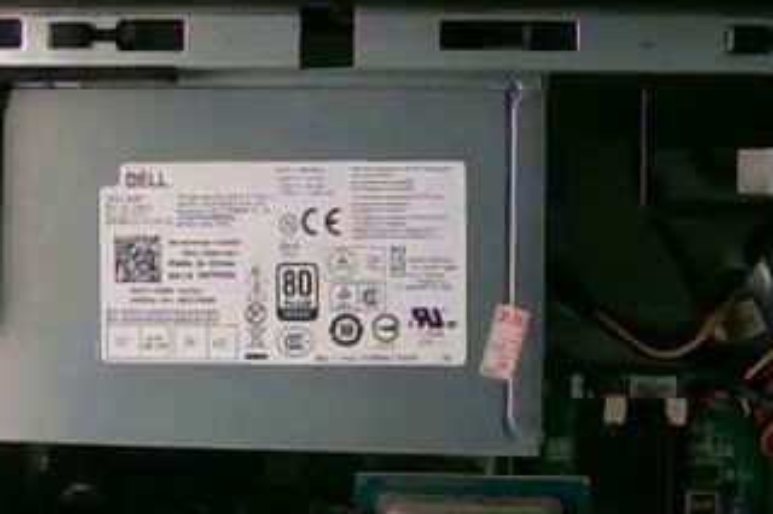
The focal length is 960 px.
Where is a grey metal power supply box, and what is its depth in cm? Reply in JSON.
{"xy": [247, 261], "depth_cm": 20.1}
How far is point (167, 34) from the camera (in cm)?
19.2
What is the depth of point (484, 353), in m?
0.20
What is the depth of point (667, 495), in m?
0.33
